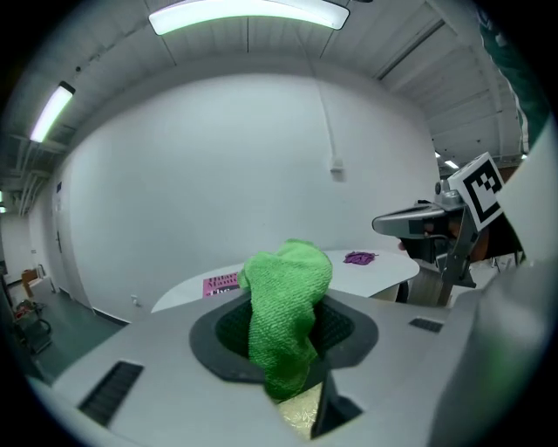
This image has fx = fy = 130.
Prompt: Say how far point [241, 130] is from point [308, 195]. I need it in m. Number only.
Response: 0.587

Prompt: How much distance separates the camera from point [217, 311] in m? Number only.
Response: 0.063

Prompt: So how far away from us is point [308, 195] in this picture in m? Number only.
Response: 0.792

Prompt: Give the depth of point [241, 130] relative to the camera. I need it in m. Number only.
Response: 0.700

